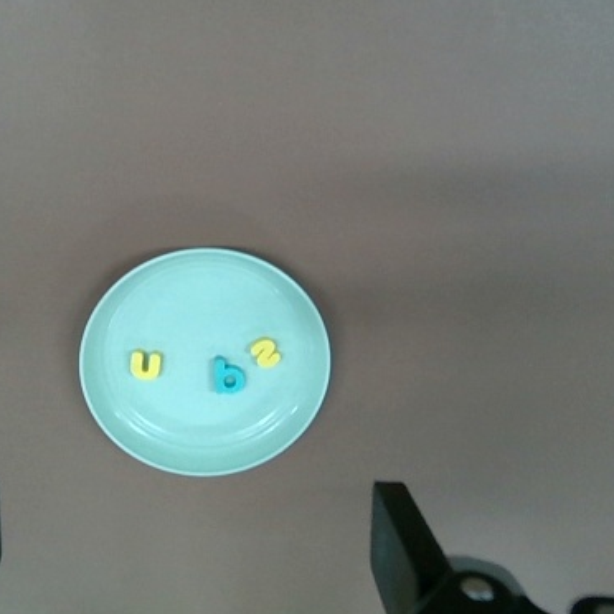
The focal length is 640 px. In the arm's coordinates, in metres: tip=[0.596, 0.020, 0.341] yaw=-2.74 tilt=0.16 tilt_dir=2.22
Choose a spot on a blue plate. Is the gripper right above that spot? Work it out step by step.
Blue plate: pixel (205, 358)
Spot straight below the gripper: (196, 222)
Gap right in the image ≈ 0.004 m
Gap up in the image ≈ -0.114 m
Image right, in the arm's axes = (cos(yaw), sin(yaw)) = (cos(-2.74), sin(-2.74)) = (-0.920, -0.391)
Image up, in the arm's axes = (-sin(yaw), cos(yaw)) = (0.391, -0.920)
Move = gap right · image right + gap up · image up = 0.004 · (-0.920, -0.391) + (-0.114) · (0.391, -0.920) = (-0.048, 0.103) m
Goal = tip + move = (0.596, 0.020) + (-0.048, 0.103) = (0.548, 0.123) m
Length of the move = √((-0.048)² + 0.103²) = 0.114 m
Lined up (within 0.02 m)? 0.114 ≥ 0.02, so no
